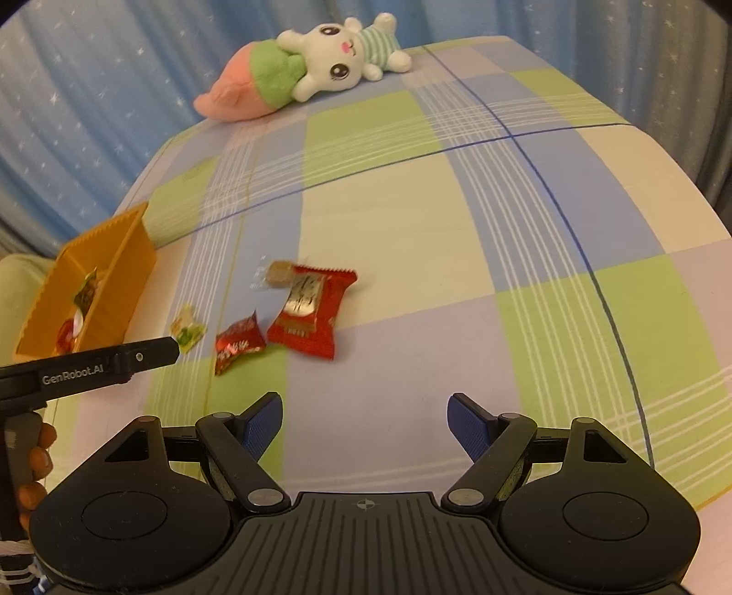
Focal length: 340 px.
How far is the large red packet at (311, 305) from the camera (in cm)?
23.1
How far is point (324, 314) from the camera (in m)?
0.221
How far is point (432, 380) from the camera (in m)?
0.197
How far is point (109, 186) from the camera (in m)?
0.755
